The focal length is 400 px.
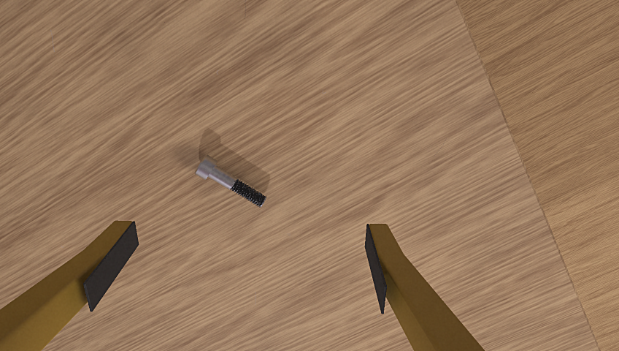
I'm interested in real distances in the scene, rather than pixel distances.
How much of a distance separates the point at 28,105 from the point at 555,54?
996mm

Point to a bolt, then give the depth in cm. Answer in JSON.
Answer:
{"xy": [228, 180], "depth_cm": 26.6}

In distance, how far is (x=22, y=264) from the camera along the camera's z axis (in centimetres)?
30.4

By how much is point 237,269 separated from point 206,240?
3.4 centimetres

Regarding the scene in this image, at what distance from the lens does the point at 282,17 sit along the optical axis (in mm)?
239

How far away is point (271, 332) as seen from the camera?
0.330 metres

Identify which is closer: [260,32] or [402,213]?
[260,32]

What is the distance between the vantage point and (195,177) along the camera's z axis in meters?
0.278

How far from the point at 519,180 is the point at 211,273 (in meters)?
0.238

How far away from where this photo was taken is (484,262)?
1.004 feet

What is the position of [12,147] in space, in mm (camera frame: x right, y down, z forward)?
(-202, -19, 269)

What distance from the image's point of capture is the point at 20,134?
10.44 inches

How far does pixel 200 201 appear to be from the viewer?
0.285m

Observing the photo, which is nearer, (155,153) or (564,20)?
(155,153)

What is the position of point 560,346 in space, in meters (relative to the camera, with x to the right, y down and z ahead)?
(0.215, 0.146, 0.339)

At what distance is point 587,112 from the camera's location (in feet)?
3.088

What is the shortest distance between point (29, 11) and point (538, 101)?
0.991 m

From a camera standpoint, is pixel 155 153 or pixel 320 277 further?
pixel 320 277
